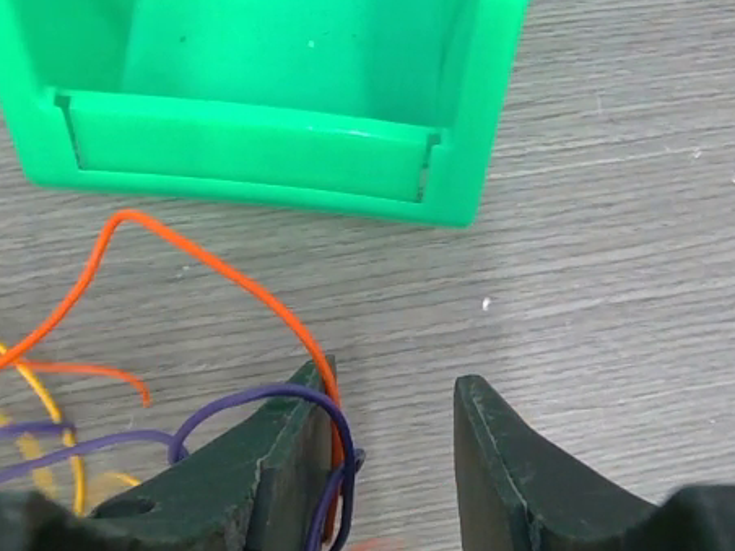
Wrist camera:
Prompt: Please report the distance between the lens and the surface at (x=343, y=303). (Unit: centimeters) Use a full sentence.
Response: The surface at (x=343, y=303) has a depth from the camera of 21.9 cm.

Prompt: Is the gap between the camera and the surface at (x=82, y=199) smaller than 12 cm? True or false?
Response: false

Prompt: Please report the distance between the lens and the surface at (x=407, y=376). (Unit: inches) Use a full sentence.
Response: From the lens, the surface at (x=407, y=376) is about 8.5 in away.

